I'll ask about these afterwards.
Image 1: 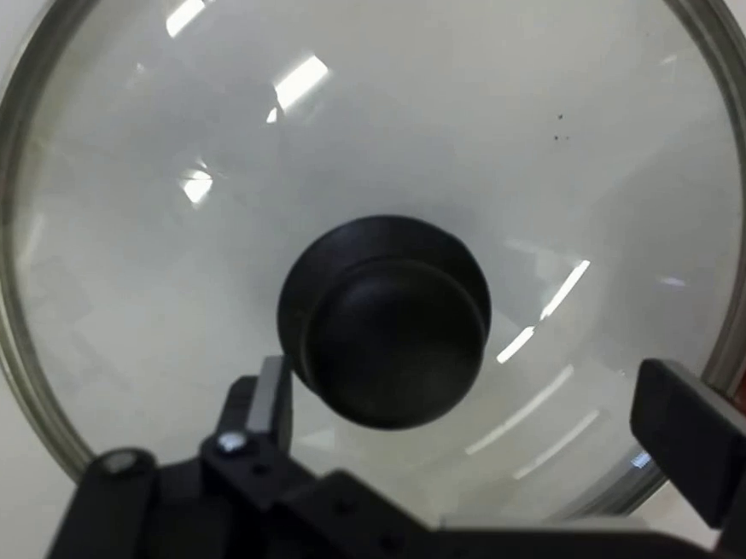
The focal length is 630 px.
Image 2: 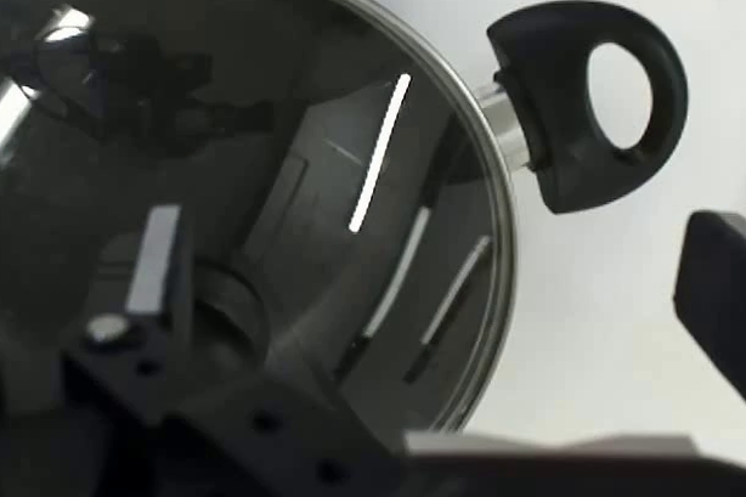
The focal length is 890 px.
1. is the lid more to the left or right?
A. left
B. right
A
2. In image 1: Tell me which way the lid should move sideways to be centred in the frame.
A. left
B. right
B
